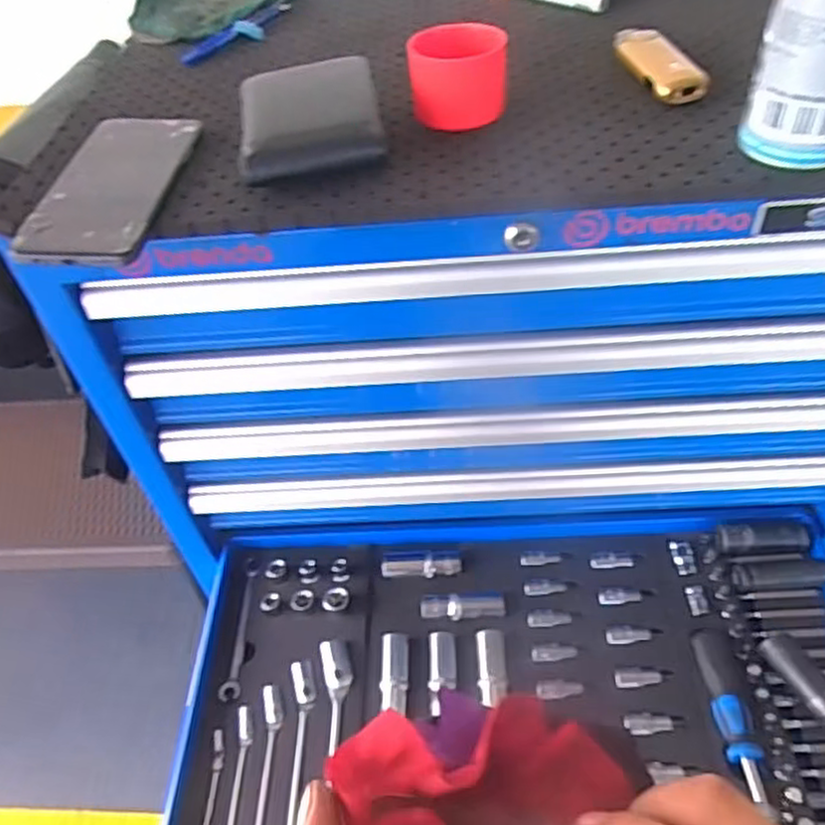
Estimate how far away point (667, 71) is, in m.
0.499
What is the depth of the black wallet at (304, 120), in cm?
45.6
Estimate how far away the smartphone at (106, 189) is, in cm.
45.2
